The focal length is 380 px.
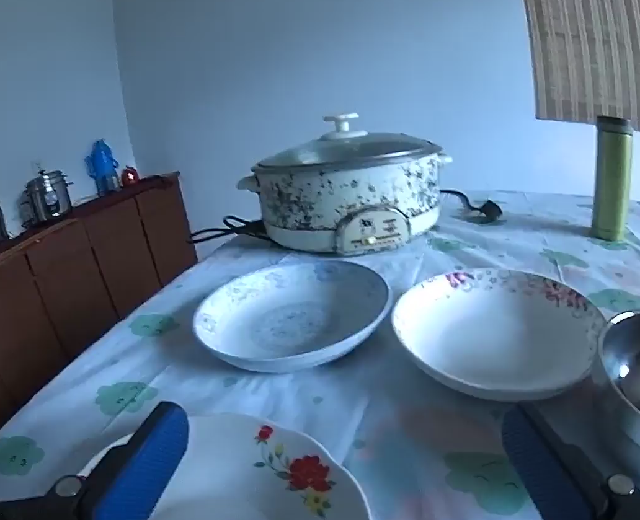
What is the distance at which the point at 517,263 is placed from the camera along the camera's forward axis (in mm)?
406

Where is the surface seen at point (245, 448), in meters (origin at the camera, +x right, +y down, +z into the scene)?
(-0.044, 0.105, 0.193)

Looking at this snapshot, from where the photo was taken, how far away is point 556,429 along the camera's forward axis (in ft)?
0.608

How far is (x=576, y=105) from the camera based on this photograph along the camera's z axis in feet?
4.695

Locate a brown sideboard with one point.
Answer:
(13, 300)

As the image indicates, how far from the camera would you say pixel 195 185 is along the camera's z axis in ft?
7.873

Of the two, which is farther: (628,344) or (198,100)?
(198,100)

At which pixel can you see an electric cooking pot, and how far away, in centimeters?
[351,194], 45.6 centimeters

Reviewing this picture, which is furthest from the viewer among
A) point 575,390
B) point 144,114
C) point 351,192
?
point 144,114

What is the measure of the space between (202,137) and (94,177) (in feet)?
2.612

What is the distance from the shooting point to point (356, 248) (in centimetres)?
47.4

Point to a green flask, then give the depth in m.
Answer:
(611, 176), 0.420 m

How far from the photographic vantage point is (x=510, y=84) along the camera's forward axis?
1.511 metres

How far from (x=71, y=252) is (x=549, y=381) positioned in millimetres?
2041

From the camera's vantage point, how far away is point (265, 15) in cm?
179.0

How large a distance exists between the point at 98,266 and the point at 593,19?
2862mm

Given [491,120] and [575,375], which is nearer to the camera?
[575,375]

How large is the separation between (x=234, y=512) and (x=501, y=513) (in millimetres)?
143

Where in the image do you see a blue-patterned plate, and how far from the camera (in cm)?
(293, 317), 35.7 cm

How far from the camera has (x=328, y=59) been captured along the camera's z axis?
178.3 centimetres

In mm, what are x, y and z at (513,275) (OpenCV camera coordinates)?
(184, 12, 328)
